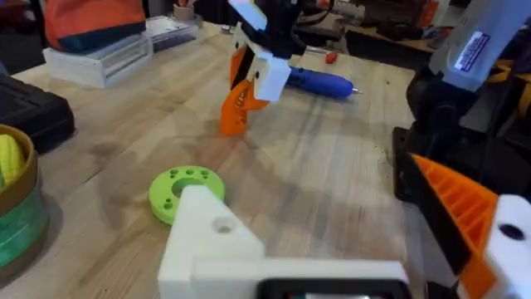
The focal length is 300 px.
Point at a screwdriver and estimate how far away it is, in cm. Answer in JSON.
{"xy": [321, 83], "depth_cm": 64.0}
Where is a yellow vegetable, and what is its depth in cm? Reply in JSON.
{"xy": [13, 158], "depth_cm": 27.2}
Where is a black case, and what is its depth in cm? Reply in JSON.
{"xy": [36, 111], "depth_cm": 37.8}
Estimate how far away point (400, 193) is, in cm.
42.1
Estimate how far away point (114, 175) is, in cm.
39.0
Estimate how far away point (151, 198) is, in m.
0.34
